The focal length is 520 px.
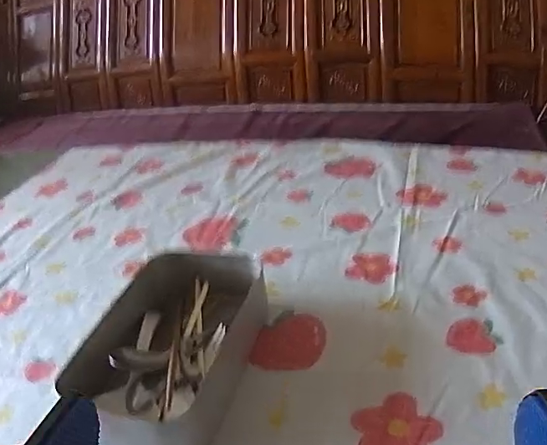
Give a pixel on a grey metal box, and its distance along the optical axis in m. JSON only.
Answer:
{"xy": [192, 426], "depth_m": 0.337}

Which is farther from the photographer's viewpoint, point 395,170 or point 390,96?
point 390,96

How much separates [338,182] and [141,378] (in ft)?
1.378

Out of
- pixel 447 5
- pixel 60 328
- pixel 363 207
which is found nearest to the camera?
pixel 60 328

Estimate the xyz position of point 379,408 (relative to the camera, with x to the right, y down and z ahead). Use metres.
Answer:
(0.081, 0.144, 0.376)

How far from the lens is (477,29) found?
1.276 meters

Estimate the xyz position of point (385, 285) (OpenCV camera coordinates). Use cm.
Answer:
(11.3, 6.4, 51.2)

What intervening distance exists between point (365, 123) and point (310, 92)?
0.279 meters

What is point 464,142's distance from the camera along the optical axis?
1.104 m

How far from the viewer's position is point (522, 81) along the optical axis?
4.183 feet

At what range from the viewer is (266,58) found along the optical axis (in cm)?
149.6

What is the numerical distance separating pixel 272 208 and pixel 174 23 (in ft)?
3.705

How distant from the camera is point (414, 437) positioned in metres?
0.346

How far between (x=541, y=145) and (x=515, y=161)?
0.383 meters

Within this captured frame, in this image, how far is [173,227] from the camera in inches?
26.40

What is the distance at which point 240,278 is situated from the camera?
1.644 feet

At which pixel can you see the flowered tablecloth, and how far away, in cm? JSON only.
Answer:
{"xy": [435, 317], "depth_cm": 46.0}

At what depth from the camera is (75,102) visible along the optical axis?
1.761m

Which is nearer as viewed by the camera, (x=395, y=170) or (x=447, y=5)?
(x=395, y=170)
